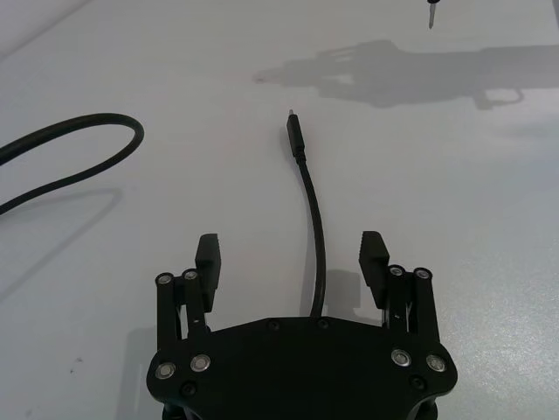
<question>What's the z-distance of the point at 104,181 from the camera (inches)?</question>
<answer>9.0 in</answer>
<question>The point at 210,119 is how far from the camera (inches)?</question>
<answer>10.3 in</answer>
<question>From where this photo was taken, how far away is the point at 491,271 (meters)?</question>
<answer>0.172 m</answer>
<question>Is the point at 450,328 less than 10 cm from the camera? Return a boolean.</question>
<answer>false</answer>
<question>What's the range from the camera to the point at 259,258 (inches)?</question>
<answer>7.3 in</answer>
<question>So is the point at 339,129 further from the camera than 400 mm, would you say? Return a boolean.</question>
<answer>false</answer>
